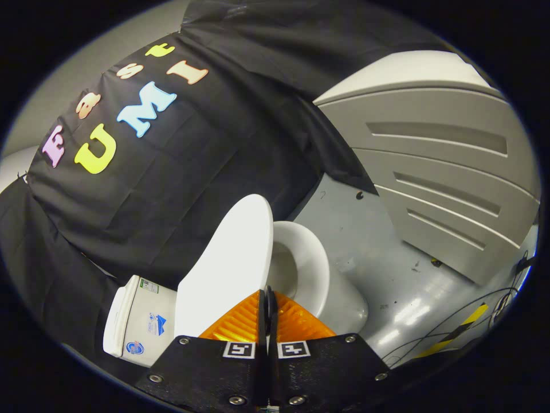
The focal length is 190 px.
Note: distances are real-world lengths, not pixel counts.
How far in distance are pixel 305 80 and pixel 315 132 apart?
1.258 feet

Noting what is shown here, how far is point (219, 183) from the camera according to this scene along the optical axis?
1.019 m

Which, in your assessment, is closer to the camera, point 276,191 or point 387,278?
point 387,278

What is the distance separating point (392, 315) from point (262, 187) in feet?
3.171

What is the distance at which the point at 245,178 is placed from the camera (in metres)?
1.060

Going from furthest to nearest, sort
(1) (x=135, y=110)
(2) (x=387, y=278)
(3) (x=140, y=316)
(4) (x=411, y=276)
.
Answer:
(1) (x=135, y=110)
(2) (x=387, y=278)
(4) (x=411, y=276)
(3) (x=140, y=316)

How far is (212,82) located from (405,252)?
1.407 meters

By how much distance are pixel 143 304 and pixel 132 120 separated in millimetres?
1166

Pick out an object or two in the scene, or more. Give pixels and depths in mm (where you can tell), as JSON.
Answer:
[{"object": "white tank", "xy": [139, 321], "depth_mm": 277}, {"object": "grey ribbed panel", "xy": [443, 166]}, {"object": "white toilet lid", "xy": [228, 258]}]

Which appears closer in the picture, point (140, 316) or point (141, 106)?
point (140, 316)

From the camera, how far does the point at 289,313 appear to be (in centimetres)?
10.0

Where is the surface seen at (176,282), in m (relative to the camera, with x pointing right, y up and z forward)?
(-0.622, -0.546, 0.981)

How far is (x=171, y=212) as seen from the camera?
0.957 metres

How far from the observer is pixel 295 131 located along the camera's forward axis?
1.096 m

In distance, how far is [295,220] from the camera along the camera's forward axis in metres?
1.015

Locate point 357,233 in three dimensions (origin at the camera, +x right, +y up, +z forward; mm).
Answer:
(319, -115, 668)

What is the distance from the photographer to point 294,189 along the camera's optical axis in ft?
3.846

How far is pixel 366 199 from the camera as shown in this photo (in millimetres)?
749
